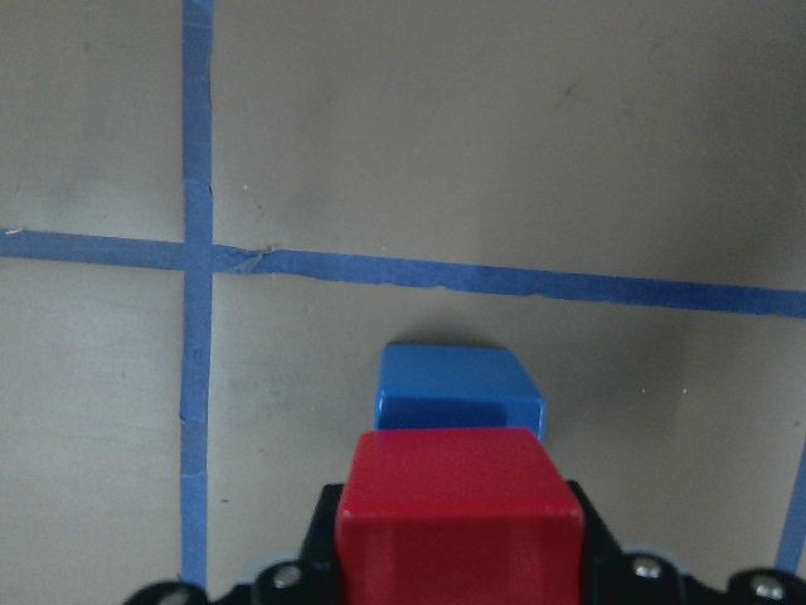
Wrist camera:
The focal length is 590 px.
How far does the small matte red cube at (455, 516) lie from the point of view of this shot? About 5.0in
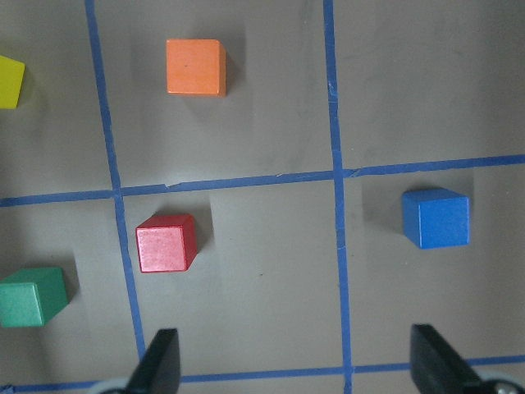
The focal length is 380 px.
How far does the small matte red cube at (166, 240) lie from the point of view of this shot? About 15.0in
